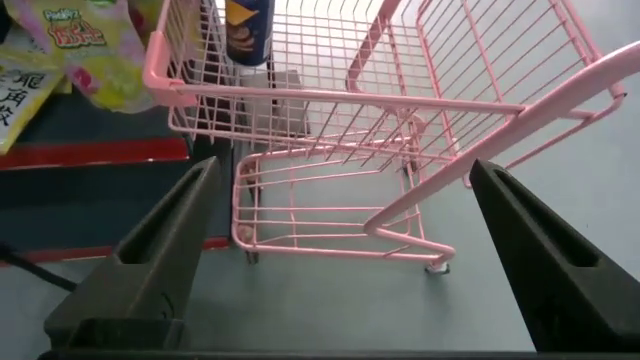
**Distance, the gray floor seen at (331, 310) to the point at (430, 337)? Measure in inches. A rough figure will do.**
Around 12 in

**does the gray floor seen at (331, 310) sit further than 20 in away from the lens**
Yes

**Distance of the point at (430, 337) from the lens? Measure in inches. A rough figure will do.**
Around 38 in

**Find the depth of the point at (444, 276). Measure in inches. A rough figure will do.**
Around 40 in

**Report the depth value at the point at (86, 201). Measure in inches. A rough figure will do.**
Around 35 in

**Give an estimate of the distance between the point at (243, 295) and the point at (279, 241). Measure in inches. A rough figure will do.**
Around 7 in

**Depth-wise, which is further back, the point at (296, 252) or the point at (368, 198)?**
The point at (368, 198)

